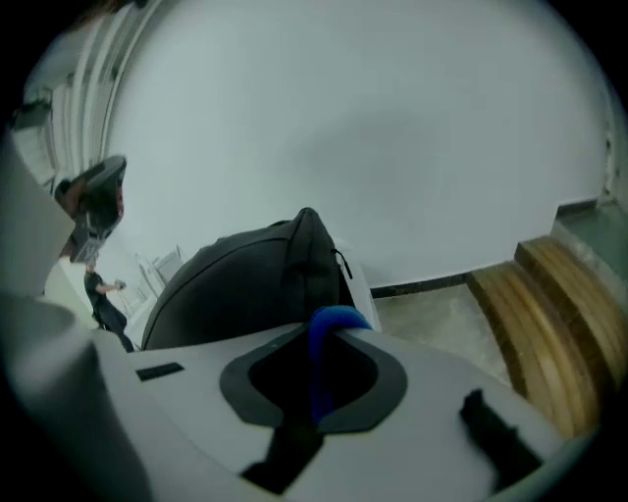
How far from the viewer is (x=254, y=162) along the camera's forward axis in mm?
572

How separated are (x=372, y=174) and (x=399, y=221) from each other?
0.768 feet

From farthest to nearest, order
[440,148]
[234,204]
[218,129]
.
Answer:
[234,204], [218,129], [440,148]

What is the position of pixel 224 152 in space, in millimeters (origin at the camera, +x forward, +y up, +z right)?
(567, 473, -447)

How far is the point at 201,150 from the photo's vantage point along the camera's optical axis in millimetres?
575

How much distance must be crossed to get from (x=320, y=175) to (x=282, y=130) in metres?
0.237

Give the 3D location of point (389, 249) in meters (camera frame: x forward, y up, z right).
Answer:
(0.677, 0.005, 0.347)

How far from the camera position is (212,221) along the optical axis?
2.767ft

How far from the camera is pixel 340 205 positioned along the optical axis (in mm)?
620

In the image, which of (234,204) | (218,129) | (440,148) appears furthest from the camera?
(234,204)

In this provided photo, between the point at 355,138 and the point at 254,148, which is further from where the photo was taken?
the point at 254,148

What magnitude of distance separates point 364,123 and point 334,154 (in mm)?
161

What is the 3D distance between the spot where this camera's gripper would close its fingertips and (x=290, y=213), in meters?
0.641

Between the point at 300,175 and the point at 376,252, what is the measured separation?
19.75 inches

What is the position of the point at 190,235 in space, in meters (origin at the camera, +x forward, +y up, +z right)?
(0.979, 0.119, -1.016)

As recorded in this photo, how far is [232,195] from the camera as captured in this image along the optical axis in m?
0.710

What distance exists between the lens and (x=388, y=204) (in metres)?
0.567

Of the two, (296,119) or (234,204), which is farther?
(234,204)

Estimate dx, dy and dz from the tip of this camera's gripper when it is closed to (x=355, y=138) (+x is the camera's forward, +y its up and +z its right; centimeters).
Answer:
(35.2, 46.3, 14.7)

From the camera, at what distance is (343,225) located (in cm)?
66.9

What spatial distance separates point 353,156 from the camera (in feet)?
1.633

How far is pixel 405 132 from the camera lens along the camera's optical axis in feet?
1.320

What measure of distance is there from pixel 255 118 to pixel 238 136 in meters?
0.116

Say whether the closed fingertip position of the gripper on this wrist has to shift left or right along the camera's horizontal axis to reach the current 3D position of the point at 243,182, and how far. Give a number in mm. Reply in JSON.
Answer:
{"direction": "left", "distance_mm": 353}

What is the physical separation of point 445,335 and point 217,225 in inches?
59.97

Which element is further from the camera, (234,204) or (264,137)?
(234,204)
